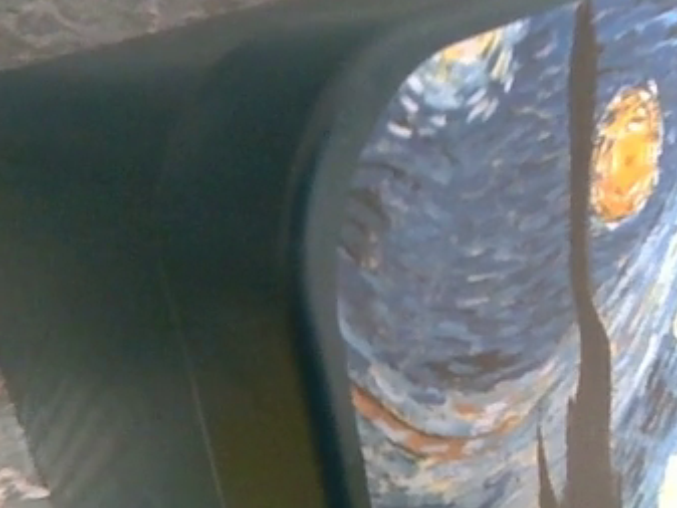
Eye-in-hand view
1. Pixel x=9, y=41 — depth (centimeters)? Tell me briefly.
The range from the camera to pixel x=9, y=41 is 10.7 cm.
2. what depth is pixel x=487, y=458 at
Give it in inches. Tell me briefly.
The distance between the lens and pixel x=487, y=458 is 2.7 in.
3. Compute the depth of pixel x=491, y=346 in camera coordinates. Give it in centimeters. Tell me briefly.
The distance between the lens and pixel x=491, y=346 is 6.6 cm.
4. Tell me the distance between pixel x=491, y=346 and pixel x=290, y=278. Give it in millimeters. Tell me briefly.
The real-world distance between pixel x=491, y=346 and pixel x=290, y=278 is approximately 23 mm.
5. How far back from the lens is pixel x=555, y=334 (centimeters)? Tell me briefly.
Measured from the camera, pixel x=555, y=334 is 7.4 cm away.
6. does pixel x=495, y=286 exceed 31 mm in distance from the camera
Yes
